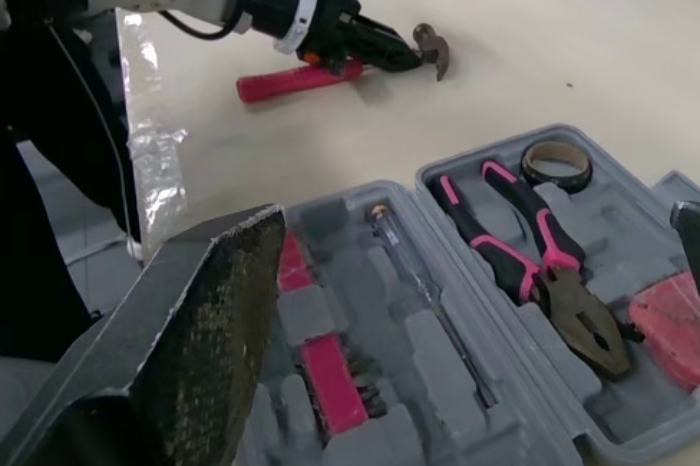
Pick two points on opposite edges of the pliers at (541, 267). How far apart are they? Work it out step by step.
Physical span ≈ 4.6 cm
Endpoints: (508, 294), (574, 241)
Span in the image = √((574 − 508)² + (294 − 241)²) = 85 px
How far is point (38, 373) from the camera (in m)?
0.34
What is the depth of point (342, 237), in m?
0.32
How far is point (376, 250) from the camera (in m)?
0.31
